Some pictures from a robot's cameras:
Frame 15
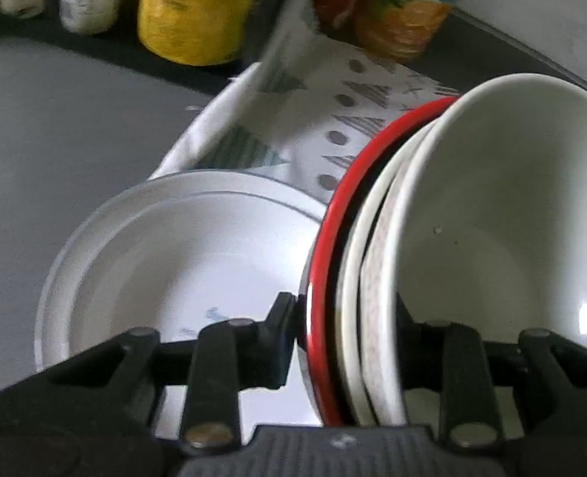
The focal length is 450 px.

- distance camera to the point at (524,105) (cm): 14.3
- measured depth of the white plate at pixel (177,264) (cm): 27.7
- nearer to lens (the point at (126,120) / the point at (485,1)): point at (126,120)
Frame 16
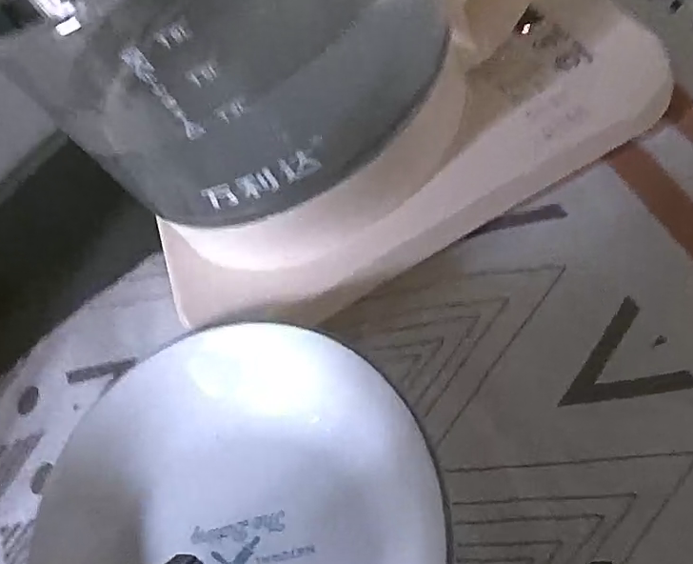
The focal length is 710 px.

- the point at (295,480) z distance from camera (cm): 25.2
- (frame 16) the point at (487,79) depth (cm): 28.5
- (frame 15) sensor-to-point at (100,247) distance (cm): 22.8
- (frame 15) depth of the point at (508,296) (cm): 19.3
